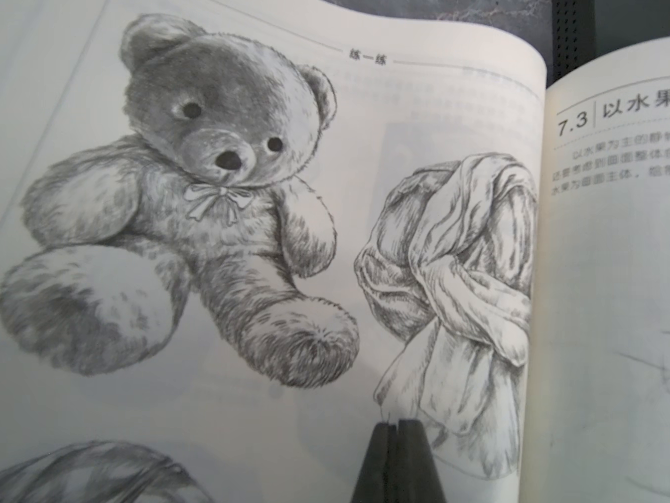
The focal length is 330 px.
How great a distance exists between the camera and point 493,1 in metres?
0.155

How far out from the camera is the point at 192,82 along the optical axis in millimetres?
121

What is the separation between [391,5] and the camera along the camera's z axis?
0.143 m

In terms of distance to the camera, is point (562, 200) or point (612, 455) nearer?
point (612, 455)

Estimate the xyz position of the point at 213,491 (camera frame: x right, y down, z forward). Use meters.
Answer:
(-0.031, 0.060, 0.096)

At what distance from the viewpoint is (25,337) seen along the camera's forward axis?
101 mm

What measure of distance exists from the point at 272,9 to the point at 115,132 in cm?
7.0

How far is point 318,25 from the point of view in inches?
5.32

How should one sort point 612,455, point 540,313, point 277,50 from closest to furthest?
1. point 612,455
2. point 540,313
3. point 277,50

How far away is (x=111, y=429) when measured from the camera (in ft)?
0.321

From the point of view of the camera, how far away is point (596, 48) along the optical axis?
12.7 cm

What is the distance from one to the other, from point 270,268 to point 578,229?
0.354 ft

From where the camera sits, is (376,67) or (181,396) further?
(376,67)

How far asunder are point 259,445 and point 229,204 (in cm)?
6.8

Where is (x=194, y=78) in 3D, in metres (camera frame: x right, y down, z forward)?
(-0.045, -0.054, 0.121)

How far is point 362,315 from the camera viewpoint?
4.21 inches

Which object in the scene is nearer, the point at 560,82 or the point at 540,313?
the point at 540,313

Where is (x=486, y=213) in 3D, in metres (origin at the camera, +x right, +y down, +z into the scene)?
(0.054, -0.013, 0.111)

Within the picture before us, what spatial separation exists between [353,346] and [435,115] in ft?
0.287

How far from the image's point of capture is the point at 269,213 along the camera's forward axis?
0.114m

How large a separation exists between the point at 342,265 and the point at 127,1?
10.9cm

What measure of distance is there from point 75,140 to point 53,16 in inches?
1.58

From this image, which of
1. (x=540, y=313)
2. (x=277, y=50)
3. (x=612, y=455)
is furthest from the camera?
(x=277, y=50)
